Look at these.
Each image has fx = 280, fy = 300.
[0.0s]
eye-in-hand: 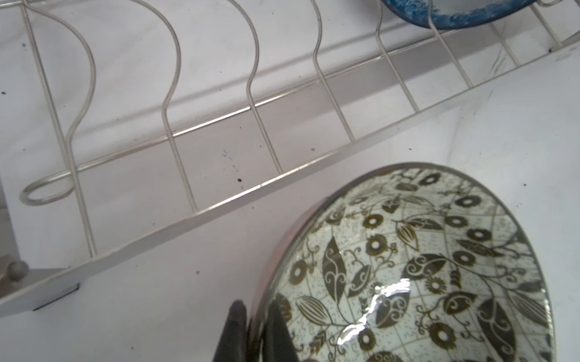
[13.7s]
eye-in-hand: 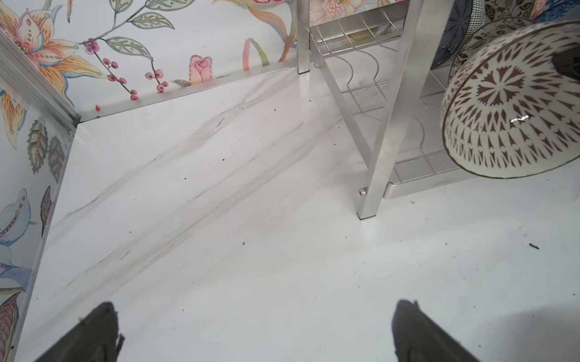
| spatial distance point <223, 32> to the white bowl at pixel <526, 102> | 16in |
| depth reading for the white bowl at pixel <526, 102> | 10in |
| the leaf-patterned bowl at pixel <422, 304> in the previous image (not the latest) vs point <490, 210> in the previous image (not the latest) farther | the leaf-patterned bowl at pixel <422, 304> in the previous image (not the latest) |
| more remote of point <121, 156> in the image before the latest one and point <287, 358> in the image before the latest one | point <121, 156> in the image before the latest one |
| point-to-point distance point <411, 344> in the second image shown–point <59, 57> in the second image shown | 23in |
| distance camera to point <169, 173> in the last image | 16in |
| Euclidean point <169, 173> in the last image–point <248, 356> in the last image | 10in |
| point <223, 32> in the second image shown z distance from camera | 18in |
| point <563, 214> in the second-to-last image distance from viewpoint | 8in |
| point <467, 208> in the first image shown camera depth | 5in |
